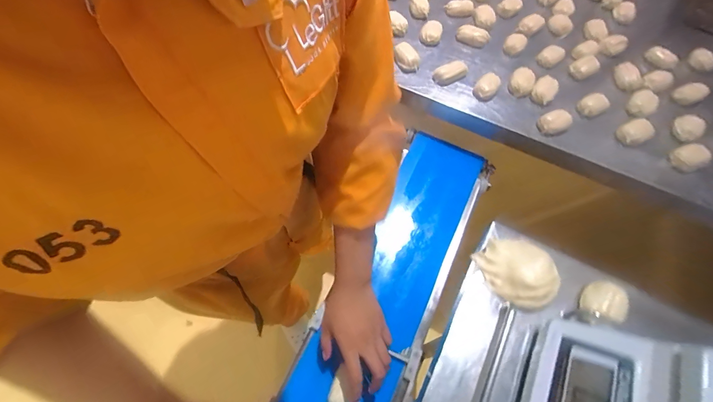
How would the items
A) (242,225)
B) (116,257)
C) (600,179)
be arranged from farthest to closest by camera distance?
(600,179) → (242,225) → (116,257)

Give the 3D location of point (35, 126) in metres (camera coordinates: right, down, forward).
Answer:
(-0.143, -0.033, 0.146)

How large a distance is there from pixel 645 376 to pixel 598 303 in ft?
0.338

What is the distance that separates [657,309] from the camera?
15.57 inches

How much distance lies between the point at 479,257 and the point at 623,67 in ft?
2.211

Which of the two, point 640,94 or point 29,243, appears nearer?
point 29,243

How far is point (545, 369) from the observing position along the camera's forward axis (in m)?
0.323

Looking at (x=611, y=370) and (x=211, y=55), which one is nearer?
(x=211, y=55)

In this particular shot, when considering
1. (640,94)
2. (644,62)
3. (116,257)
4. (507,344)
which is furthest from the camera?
(644,62)

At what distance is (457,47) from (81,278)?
79.0cm

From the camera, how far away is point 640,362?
287 millimetres

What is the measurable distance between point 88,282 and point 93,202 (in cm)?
6.6

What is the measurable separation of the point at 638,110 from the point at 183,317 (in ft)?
5.008

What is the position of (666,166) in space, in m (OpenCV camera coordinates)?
(0.586, -0.066, 0.620)

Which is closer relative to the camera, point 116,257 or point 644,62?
point 116,257

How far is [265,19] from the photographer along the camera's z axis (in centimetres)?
18.1

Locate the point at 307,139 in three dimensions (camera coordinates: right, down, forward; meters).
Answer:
(-0.038, -0.048, 0.255)

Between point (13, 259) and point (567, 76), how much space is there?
90.1 centimetres

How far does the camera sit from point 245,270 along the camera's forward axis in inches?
16.39

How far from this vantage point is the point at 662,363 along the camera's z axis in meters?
0.277

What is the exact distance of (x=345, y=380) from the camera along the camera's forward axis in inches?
18.30

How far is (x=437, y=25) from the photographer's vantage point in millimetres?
765

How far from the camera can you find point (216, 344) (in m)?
1.249
